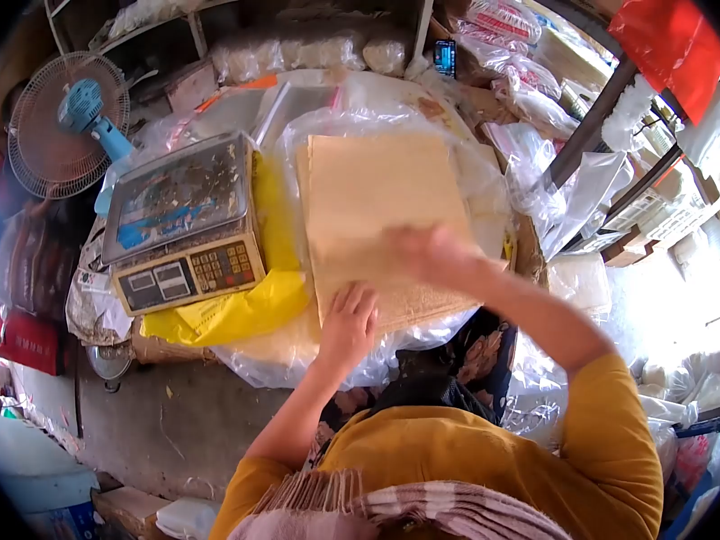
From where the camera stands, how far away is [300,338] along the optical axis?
0.449 metres

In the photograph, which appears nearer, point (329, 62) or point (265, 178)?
point (265, 178)

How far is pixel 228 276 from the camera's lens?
1.460 ft

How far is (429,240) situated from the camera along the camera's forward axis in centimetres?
30.3

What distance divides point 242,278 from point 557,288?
800 millimetres

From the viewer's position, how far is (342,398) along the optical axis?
1.605ft

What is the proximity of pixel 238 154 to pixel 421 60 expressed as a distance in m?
0.642

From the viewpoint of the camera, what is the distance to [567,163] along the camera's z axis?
386 mm

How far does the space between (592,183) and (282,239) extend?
56.0cm

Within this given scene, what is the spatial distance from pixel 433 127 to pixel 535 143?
0.284m

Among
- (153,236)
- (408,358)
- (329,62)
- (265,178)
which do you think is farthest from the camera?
(408,358)

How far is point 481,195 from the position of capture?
0.525 metres

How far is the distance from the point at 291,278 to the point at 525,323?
35.0 centimetres

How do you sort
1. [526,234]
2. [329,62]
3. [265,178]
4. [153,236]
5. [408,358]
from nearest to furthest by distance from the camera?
[153,236], [526,234], [265,178], [329,62], [408,358]

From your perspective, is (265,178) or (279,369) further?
(265,178)

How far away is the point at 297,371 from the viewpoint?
43.5 centimetres

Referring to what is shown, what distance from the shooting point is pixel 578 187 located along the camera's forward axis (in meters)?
0.328

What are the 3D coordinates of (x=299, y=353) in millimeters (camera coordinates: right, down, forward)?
(-103, 143, 452)

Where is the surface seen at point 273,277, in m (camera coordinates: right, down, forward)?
(-0.141, 0.013, 0.436)

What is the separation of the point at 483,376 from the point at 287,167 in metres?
0.580

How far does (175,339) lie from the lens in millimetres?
411

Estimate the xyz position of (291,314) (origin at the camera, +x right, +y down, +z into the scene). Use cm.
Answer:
(-11.3, 7.3, 44.7)

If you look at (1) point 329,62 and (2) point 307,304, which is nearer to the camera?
(2) point 307,304
